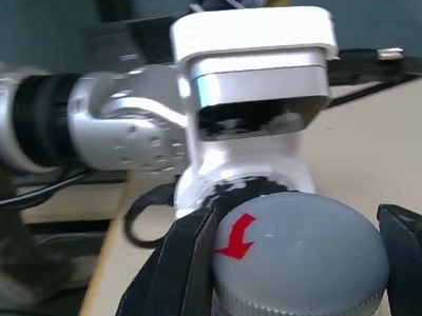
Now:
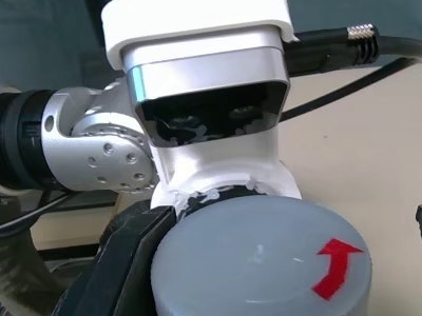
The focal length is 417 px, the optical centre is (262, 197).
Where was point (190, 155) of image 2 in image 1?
[221, 148]
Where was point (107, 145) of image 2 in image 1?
[132, 128]
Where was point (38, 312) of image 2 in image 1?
[25, 284]
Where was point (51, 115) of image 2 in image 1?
[80, 97]
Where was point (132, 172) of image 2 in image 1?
[153, 154]
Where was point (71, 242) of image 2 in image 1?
[57, 216]
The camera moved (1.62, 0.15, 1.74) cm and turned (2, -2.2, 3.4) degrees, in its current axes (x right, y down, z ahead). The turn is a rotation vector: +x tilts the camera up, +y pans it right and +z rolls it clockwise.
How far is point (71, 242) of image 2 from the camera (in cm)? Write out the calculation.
Match in image 1: (57, 216)
Lens distortion: small
With the camera's turn undone = (57, 216) rotated by (-2, 2.2, -3.4) degrees = (78, 242)
Shift in x = 78 − 71 = 7 px, too small to triangulate
Estimated depth ≈ 134.7 cm
